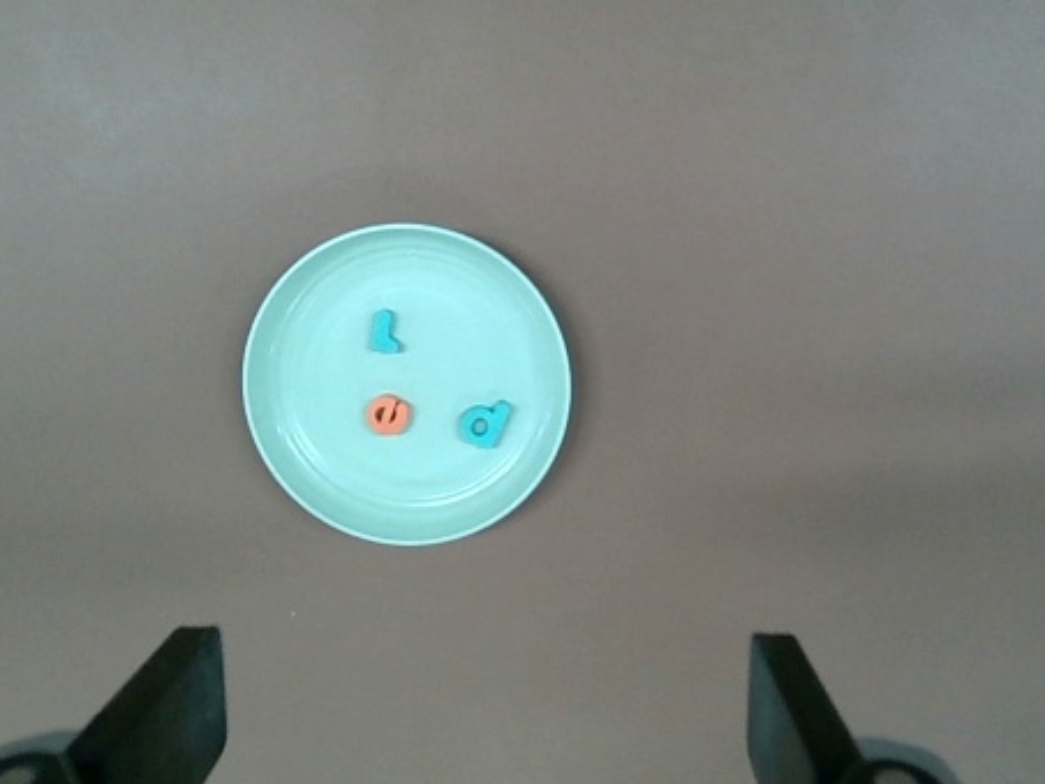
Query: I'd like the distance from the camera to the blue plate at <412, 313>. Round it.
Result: The depth is 56 cm.
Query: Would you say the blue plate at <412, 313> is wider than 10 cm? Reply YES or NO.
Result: YES
